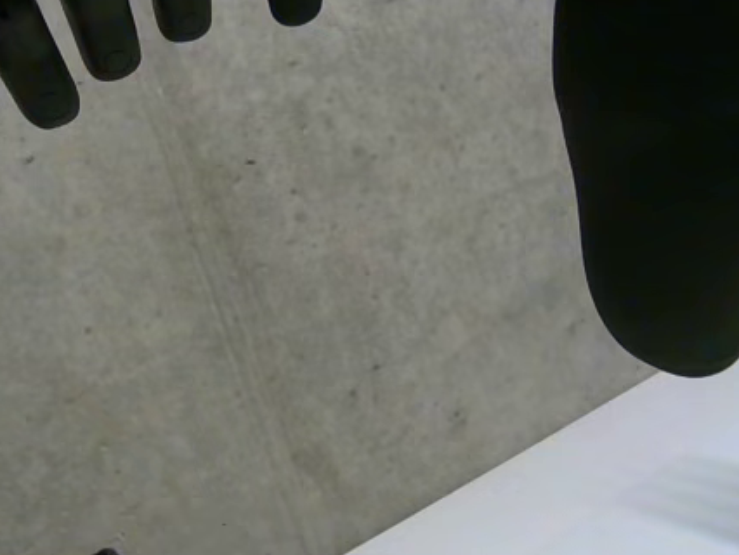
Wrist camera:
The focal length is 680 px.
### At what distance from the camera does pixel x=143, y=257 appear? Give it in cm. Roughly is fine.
It's about 66 cm away.

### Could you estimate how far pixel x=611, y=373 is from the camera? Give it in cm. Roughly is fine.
Roughly 92 cm.

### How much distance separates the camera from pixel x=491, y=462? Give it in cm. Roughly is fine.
I'd say 83 cm.

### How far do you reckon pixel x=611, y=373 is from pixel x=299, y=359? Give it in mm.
Approximately 435 mm.

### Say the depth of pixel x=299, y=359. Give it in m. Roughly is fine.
Depth: 0.73 m.

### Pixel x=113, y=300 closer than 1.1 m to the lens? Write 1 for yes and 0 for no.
1

